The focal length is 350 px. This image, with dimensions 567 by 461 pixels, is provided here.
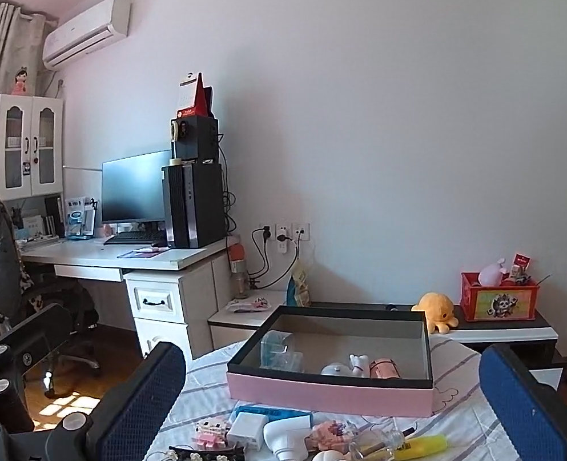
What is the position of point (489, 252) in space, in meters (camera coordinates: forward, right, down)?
(1.446, 0.960, 0.098)

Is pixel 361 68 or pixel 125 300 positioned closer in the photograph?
pixel 361 68

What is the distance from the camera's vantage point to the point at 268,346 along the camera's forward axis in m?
0.471

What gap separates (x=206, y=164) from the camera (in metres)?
1.572

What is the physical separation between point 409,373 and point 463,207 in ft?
3.960

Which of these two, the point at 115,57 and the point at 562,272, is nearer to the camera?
the point at 562,272

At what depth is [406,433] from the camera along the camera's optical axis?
35.5 centimetres

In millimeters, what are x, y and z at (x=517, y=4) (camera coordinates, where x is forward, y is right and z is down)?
(1227, 1140, -1195)

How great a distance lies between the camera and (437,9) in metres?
1.374

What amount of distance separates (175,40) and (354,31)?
105.2 centimetres

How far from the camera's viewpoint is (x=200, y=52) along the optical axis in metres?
1.777

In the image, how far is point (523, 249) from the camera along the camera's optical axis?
4.559 ft

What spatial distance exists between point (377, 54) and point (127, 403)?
1.744 metres

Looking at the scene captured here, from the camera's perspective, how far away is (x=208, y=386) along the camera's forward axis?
19.72 inches

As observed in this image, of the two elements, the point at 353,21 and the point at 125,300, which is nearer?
the point at 353,21

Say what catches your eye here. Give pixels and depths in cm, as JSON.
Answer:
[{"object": "white thermometer", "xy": [285, 439], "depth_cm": 33.2}, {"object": "yellow tube", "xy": [422, 447], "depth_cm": 31.3}, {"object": "black hair clip", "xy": [205, 456], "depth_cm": 33.5}, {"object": "low cabinet", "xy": [497, 330], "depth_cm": 119.2}, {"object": "white charger", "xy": [245, 430], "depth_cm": 36.9}, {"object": "red toy box", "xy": [499, 299], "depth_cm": 125.7}]

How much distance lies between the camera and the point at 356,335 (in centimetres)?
63.7

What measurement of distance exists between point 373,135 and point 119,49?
177.4 centimetres
